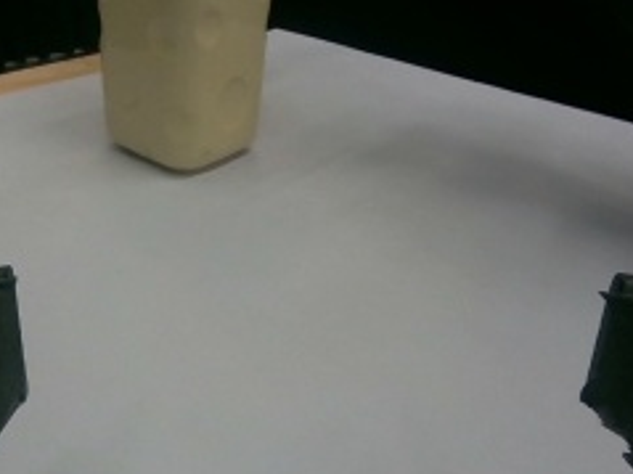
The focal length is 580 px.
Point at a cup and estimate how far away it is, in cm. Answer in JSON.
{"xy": [181, 62], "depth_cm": 32.0}
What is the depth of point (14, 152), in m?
0.371
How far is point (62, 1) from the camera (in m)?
2.252
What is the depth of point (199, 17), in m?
0.306
